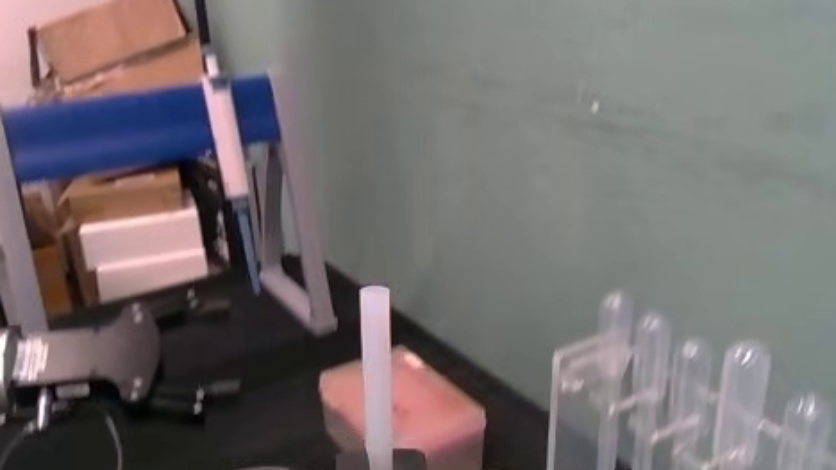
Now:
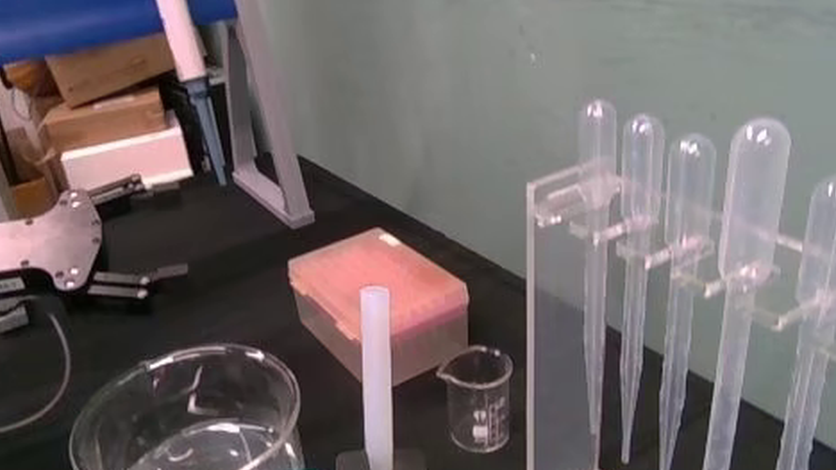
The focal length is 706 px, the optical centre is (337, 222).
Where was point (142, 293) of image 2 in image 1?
[197, 407]
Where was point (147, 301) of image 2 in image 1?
[201, 414]
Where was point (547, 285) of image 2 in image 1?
[566, 437]
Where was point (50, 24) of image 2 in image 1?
[116, 141]
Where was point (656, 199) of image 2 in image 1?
[663, 374]
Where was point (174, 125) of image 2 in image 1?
[190, 206]
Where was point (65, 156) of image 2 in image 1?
[83, 229]
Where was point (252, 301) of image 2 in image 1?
[281, 407]
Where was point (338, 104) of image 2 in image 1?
[354, 202]
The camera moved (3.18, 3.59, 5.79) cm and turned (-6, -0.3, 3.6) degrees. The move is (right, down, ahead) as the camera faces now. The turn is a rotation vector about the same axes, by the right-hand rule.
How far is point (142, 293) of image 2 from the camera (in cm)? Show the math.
Match in image 1: (197, 407)
Lens distortion: small
Without the rotation = (197, 407) rotated by (6, 0.3, -3.6) degrees = (213, 338)
Disparity in x = 213 − 142 = 71 px
Pixels from centre = 213 − 337 = -124 px
Depth = (focal length × move right − pixels from centre × move ahead) / disparity = (706 × 3.18 − (-124) × 5.79) / 71 = (2245.08 − (-717.96)) / 71 = 2963.04 / 71 = 41.7 cm
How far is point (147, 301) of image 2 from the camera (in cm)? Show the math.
Match in image 1: (201, 414)
Lens distortion: small
Without the rotation = (201, 414) rotated by (6, 0.3, -3.6) degrees = (218, 344)
Disparity in x = 218 − 147 = 71 px
Pixels from centre = 218 − 337 = -119 px
Depth = (focal length × move right − pixels from centre × move ahead) / disparity = (706 × 3.18 − (-119) × 5.79) / 71 = (2245.08 − (-689.01)) / 71 = 2934.09 / 71 = 41.3 cm
